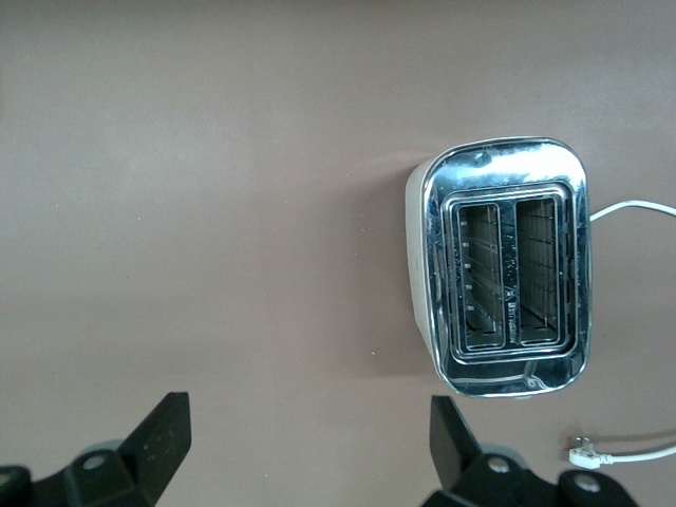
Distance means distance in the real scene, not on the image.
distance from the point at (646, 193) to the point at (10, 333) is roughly 924 mm
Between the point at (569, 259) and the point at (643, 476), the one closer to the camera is the point at (569, 259).
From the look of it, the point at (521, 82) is 524 mm from the camera.
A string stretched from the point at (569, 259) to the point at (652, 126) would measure 295 mm.
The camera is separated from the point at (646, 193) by 536 mm.
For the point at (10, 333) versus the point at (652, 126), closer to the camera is the point at (652, 126).
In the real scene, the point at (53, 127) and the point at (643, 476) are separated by 979 mm, point to point.
